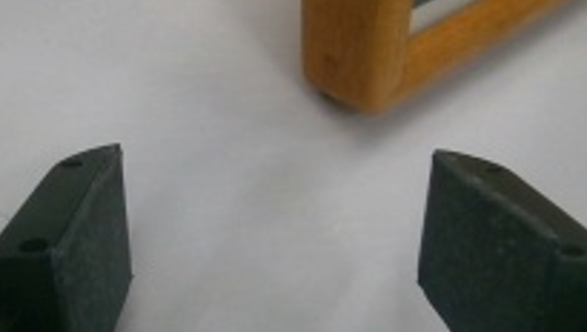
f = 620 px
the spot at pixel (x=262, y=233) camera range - 12.6 cm
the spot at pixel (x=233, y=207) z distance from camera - 12.7 cm
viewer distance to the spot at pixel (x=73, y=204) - 7.6 cm
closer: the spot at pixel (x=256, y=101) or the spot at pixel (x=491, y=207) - the spot at pixel (x=491, y=207)
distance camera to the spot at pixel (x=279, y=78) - 15.0 cm
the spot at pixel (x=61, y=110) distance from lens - 12.7 cm
